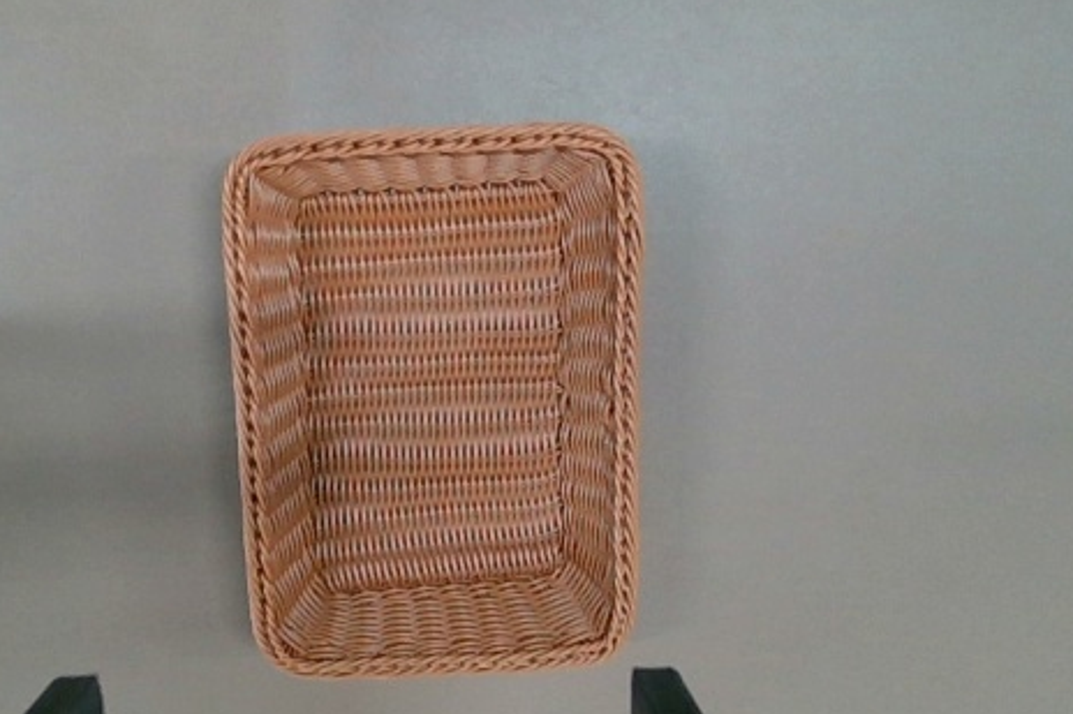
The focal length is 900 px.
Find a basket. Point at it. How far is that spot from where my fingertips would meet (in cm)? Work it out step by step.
Where the fingertips would meet: at (369, 687), depth ≈ 16.4 cm
Basket: at (435, 283), depth ≈ 59.0 cm
Ahead = object depth − fingertip depth = 59.0 − 16.4 = 42.6 cm
Right of the fingertips ≈ 1.6 cm
Down from the fingertips ≈ -11.2 cm
Straight-line distance = √(ahead² + right² + down²) = √(42.6² + 1.6² + (-11.2)²) = 44.1 cm
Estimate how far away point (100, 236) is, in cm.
58.8
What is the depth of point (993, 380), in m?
0.603
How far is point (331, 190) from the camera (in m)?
0.575
